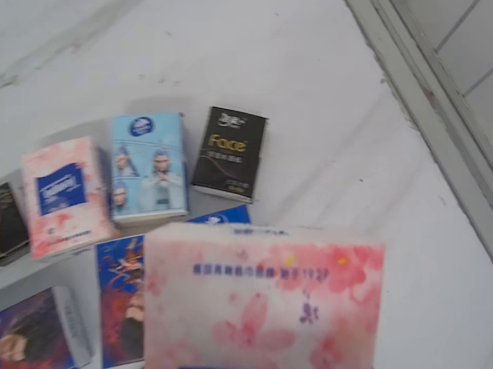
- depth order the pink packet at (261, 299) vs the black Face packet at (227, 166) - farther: The black Face packet.
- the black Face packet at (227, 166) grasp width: 4.5 cm.
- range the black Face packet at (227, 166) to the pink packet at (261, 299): 19.8 cm.
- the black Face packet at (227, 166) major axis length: 6.5 cm.
